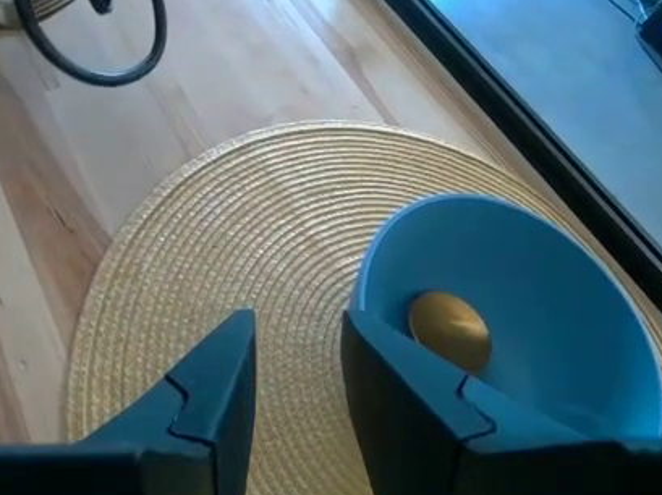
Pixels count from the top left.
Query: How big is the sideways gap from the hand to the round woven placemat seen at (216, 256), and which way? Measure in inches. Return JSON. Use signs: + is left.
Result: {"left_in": 1.3}
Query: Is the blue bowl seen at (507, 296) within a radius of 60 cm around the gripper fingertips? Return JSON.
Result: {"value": true}
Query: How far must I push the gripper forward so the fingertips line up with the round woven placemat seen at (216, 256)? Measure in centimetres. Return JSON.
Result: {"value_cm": 18.6}
